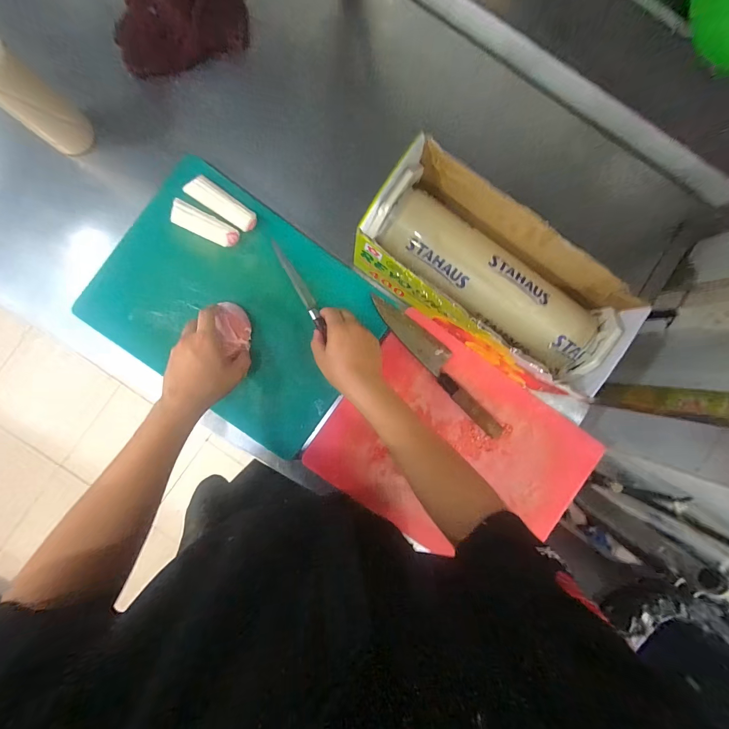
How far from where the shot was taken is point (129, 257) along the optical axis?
0.494 metres

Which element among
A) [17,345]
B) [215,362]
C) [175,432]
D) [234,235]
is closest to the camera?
[175,432]

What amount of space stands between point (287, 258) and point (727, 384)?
70.0 centimetres

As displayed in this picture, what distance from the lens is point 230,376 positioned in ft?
1.425

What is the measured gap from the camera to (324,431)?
52.5 cm

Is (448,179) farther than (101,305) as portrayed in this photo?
No

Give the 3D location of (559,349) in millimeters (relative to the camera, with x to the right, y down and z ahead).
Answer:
(262, -21, 446)

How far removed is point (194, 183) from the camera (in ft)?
1.540

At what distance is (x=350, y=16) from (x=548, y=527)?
98.1 centimetres

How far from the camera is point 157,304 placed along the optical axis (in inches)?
19.92

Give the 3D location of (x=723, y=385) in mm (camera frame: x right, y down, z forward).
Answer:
(561, 34, 517)

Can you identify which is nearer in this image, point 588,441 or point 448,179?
point 448,179

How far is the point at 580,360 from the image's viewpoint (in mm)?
442

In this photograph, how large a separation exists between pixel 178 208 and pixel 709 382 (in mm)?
868

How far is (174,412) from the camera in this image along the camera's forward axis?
38.0cm

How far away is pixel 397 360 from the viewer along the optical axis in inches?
20.32

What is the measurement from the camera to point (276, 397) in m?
0.511

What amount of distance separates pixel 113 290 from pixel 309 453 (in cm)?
38.1

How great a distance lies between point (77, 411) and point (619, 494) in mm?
1856

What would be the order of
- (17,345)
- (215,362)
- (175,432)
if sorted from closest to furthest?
(175,432) → (215,362) → (17,345)

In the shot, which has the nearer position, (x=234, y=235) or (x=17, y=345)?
(x=234, y=235)

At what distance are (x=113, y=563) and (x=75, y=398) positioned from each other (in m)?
1.429

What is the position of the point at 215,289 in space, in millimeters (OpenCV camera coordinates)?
(-230, -116, 509)
